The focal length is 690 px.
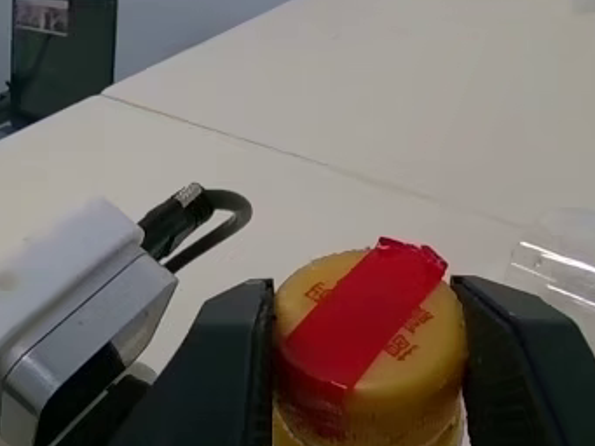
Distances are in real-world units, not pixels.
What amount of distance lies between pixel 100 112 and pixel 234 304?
671mm

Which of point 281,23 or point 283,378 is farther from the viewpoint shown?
point 281,23

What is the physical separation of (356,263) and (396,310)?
0.033 feet

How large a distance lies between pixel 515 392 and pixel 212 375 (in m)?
0.03

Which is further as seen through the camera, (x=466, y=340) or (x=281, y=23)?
(x=281, y=23)

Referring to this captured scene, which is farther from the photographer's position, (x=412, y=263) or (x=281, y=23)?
(x=281, y=23)

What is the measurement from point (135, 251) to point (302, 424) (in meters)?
0.07

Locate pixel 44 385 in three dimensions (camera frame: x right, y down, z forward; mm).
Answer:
(-49, 31, 132)

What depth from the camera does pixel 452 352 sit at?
86mm

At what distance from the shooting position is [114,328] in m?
0.14

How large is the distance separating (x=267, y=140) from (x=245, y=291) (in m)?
0.49

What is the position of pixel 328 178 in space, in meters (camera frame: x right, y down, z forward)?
(0.022, -0.032, 0.492)

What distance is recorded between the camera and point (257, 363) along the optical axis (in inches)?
2.84

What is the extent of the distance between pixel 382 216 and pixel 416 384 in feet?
1.17

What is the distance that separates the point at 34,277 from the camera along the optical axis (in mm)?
134

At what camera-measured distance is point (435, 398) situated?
8.4 centimetres

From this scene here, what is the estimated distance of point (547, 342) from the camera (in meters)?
0.07

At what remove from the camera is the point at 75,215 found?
14.2 centimetres

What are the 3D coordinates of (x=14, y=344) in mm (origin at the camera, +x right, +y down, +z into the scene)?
(-54, 23, 131)

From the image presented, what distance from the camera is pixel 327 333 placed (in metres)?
0.09

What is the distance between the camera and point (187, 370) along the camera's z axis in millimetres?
71
